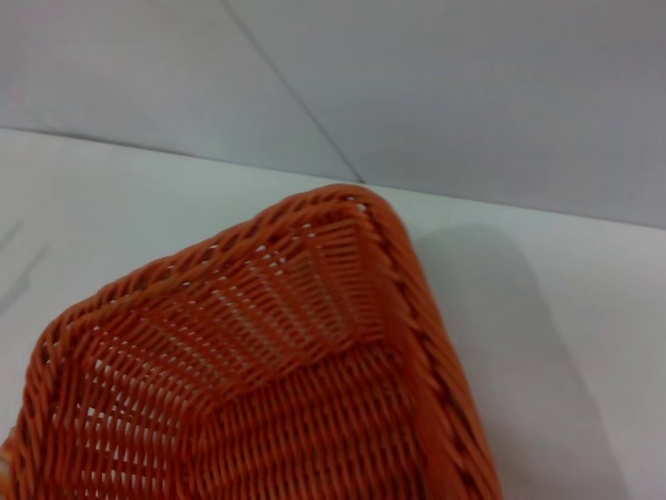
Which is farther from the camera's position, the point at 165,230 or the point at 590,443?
the point at 165,230

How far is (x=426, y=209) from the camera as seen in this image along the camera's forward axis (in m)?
0.372

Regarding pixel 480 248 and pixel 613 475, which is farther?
pixel 480 248

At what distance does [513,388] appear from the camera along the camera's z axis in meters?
0.296

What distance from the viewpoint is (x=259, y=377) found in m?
0.352

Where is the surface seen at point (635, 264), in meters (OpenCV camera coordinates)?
(0.139, 0.006, 0.299)

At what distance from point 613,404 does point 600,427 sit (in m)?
0.011

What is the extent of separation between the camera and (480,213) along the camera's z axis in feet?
1.157

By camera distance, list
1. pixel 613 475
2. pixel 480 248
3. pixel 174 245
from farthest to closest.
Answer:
pixel 174 245 → pixel 480 248 → pixel 613 475

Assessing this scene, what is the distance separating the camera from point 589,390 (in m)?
0.281

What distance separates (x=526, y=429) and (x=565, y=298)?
67 mm

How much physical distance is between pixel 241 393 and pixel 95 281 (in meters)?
0.178

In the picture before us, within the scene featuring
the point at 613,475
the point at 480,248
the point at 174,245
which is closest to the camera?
the point at 613,475

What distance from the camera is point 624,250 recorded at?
0.304 meters

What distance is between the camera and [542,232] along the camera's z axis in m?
0.329

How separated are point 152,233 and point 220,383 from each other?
15.9 cm

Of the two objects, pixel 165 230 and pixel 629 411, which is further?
pixel 165 230

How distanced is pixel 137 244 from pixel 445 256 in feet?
0.786

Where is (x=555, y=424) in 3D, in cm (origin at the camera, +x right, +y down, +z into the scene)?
(9.5, 7.6, 28.0)

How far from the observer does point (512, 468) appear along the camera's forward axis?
27.8cm

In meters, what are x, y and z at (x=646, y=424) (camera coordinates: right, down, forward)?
(0.127, 0.072, 0.264)

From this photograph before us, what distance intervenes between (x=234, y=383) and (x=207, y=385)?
0.015 metres

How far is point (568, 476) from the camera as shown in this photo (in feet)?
0.876
